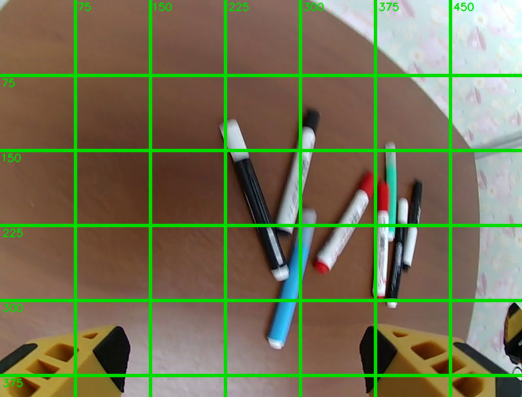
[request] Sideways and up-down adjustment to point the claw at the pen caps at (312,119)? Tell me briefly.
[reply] Slide 6.9 cm to the right and 3.9 cm up.
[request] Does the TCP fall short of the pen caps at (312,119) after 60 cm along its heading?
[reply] Nope
